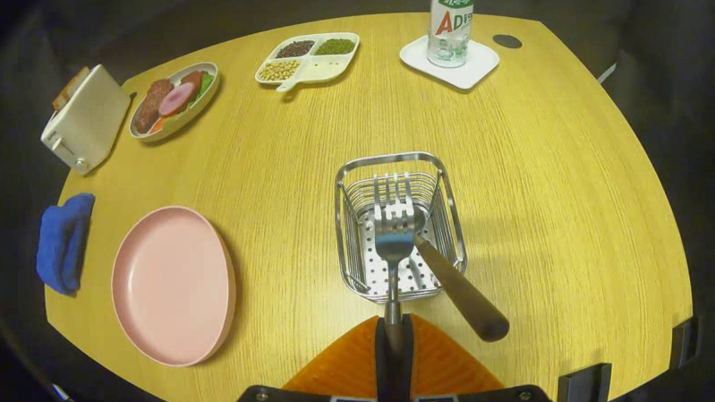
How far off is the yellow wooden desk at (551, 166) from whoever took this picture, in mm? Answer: Approximately 284 millimeters.
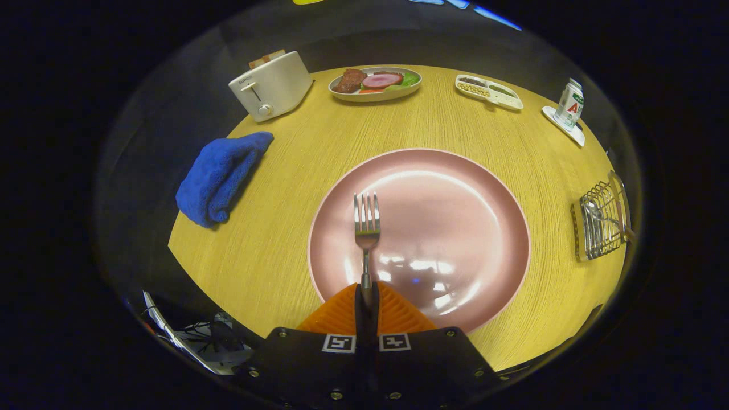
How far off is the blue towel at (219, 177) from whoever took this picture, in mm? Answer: Approximately 187 millimeters.
